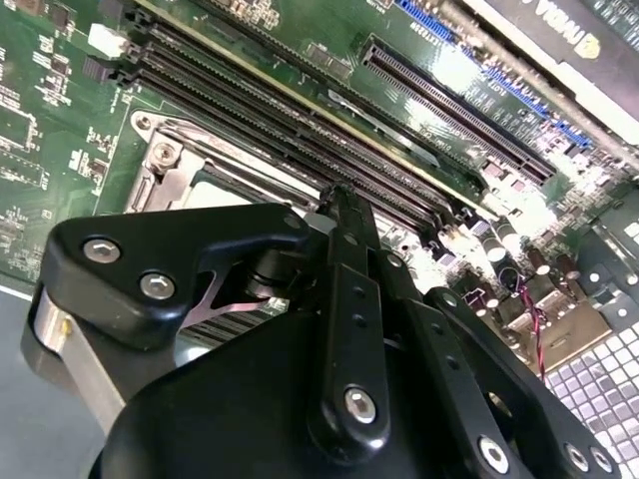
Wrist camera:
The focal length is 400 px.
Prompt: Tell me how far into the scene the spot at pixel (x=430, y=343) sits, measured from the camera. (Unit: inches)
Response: 3.4 inches.

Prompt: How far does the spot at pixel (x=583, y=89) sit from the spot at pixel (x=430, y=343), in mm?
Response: 60 millimeters.

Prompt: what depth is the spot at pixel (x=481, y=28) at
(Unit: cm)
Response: 7.3 centimeters.

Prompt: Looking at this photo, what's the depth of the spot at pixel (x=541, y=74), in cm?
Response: 7.8 centimeters.

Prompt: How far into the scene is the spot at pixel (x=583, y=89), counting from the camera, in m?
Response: 0.077 meters.

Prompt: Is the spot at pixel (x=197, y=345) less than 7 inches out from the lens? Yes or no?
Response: No.

